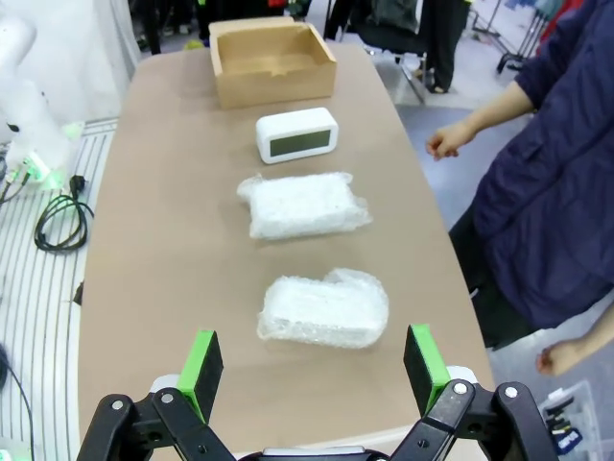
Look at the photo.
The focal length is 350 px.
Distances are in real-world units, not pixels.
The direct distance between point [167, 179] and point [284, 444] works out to 460 millimetres.
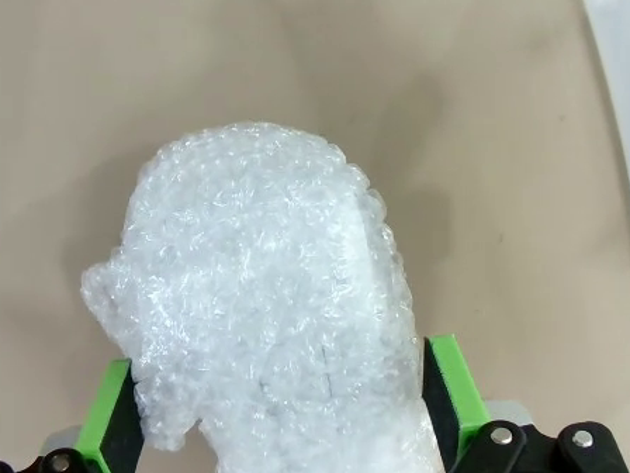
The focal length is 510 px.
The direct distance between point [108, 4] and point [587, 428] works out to 186 millimetres.
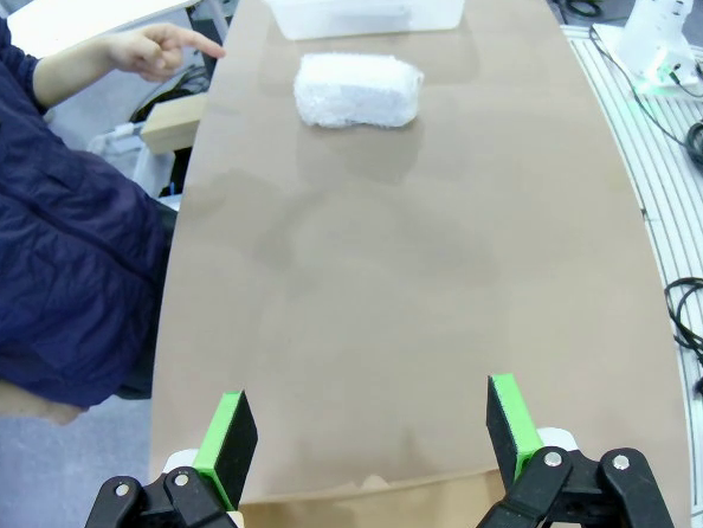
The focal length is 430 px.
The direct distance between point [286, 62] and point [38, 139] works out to 389 millimetres.
